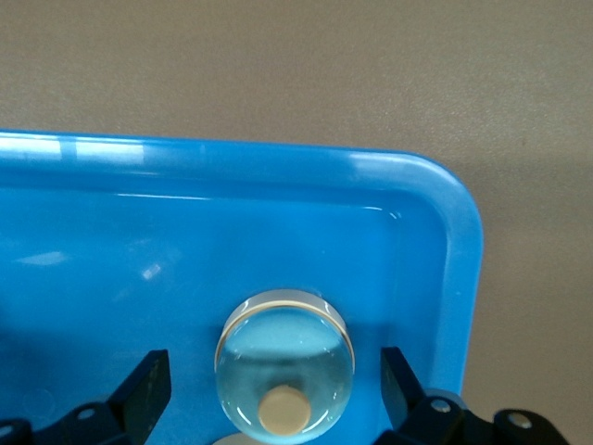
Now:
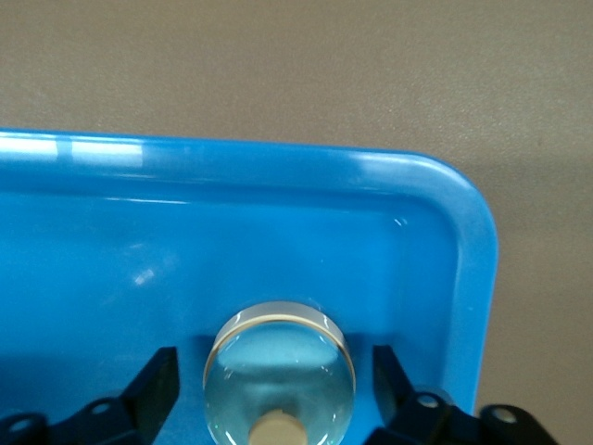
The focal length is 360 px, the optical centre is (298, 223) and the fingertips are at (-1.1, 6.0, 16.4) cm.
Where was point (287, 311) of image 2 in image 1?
[291, 298]
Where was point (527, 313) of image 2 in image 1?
[513, 300]
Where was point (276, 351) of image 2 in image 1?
[282, 333]
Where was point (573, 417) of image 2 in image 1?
[555, 397]
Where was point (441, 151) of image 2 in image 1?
[433, 150]
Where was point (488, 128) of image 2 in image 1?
[476, 129]
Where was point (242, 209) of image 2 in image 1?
[247, 204]
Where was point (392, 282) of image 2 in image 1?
[388, 271]
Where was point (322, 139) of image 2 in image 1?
[324, 140]
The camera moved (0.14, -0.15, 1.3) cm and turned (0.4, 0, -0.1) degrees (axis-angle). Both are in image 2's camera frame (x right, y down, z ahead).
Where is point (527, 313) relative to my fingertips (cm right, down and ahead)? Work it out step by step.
Match in image 1: (513, 300)
Lens distortion: small
Corrected for the turn = (513, 300) rotated by (-0.4, 0, 0.1) degrees = (513, 303)
Shift in x = 513 - 527 = -14 px
Pixels from centre = 513 - 298 = 215 px
Depth = (focal length · move right - pixels from centre · move ahead) / shift = (360 · 0.14 - 215 · 1.3) / (-14) = (50.4 - 279.5) / (-14) = -229.1 / (-14) = 16.4 cm
Right of the camera ≈ 10.6 cm
Down from the camera ≈ 4.1 cm
Offset = (right, down, depth) - fingertips = (10.6, 4.1, 16.4) - (-1.1, 6.0, 16.4) = (11.7, -1.9, 0.0) cm
Between the fingers? no
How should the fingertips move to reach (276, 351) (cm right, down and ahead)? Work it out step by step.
Match in image 1: (282, 333)
Lens distortion: small
Corrected for the turn = (282, 333) rotated by (-0.4, 0, 0.1) degrees = (282, 336)
Shift in y = 336 - 351 = -15 px
Pixels from centre = 336 - 223 = 113 px
Depth = (focal length · move down - pixels from centre · move ahead) / shift = (360 · (-0.15) - 113 · 1.3) / (-15) = (-54 - 146.9) / (-15) = -200.9 / (-15) = 13.4 cm
Right of the camera = (x - centre x) · depth / focal length = (276 - 298) · 13.4 / 360 = -0.8 cm
Down from the camera = (y - centre y) · depth / focal length = (351 - 223) · 13.4 / 360 = 4.8 cm
Offset = (right, down, depth) - fingertips = (-0.8, 4.8, 13.4) - (-1.1, 6.0, 16.4) = (0.3, -1.2, -3.0) cm
Between the fingers? maybe
